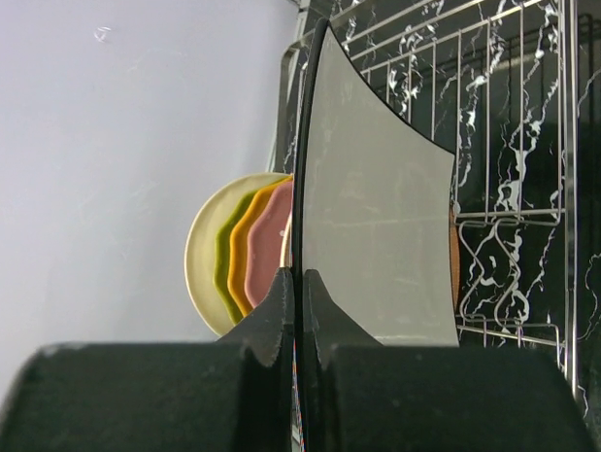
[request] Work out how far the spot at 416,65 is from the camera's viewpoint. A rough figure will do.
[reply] Approximately 0.46 m.
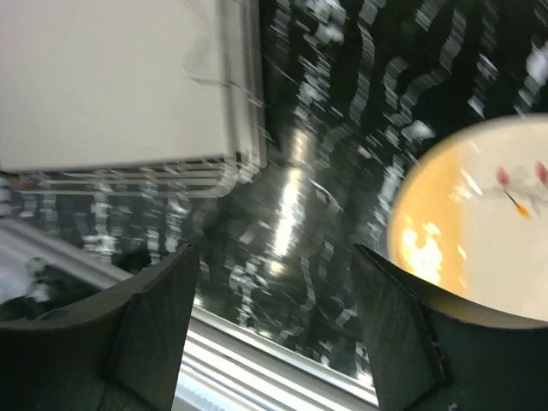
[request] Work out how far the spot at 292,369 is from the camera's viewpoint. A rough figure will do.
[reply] Approximately 0.42 m.
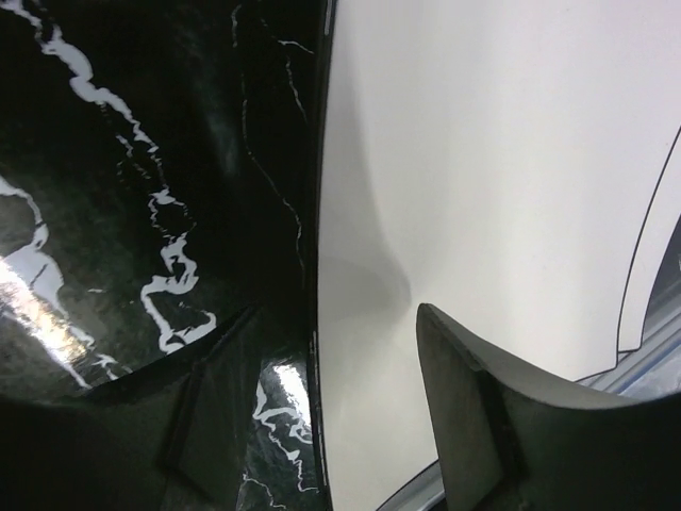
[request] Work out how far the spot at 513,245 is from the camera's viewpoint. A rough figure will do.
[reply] Approximately 0.18 m.
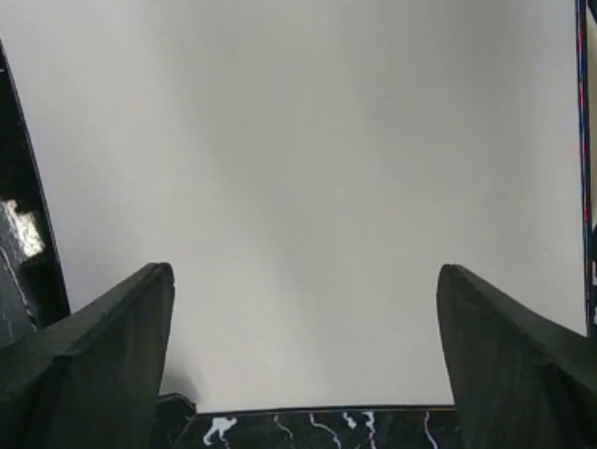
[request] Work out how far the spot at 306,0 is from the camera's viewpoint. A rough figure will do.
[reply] Approximately 0.23 m.
